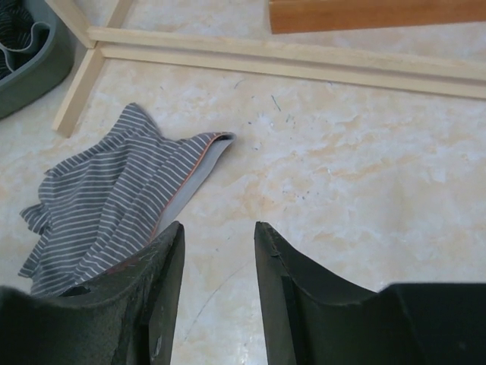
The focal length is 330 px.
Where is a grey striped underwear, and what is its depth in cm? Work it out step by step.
Location: (116, 192)
Edge pixels: (19, 271), (179, 140)
Span in pixels = sqrt((179 - 19)**2 + (271 - 140)**2) = 207 px
Physical span ~ 23.6 cm
Distance = focal length * physical span / span in pixels = 330 * 23.6 / 207 = 37.6 cm
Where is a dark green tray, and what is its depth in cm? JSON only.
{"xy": [29, 85], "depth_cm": 43.2}
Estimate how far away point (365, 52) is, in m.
0.337
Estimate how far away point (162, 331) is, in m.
0.096
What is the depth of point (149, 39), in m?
0.406
